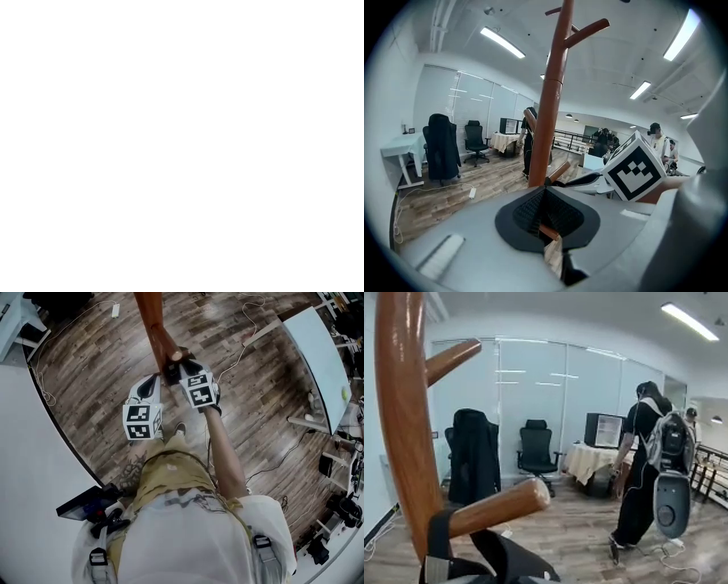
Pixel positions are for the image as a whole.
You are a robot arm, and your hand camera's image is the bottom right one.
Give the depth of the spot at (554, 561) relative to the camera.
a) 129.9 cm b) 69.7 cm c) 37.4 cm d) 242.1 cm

a

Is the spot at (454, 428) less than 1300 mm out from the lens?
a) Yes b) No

b

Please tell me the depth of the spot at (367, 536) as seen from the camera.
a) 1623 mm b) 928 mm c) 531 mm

b

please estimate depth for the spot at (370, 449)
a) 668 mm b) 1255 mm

b

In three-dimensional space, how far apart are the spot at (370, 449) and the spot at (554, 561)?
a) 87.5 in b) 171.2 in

a

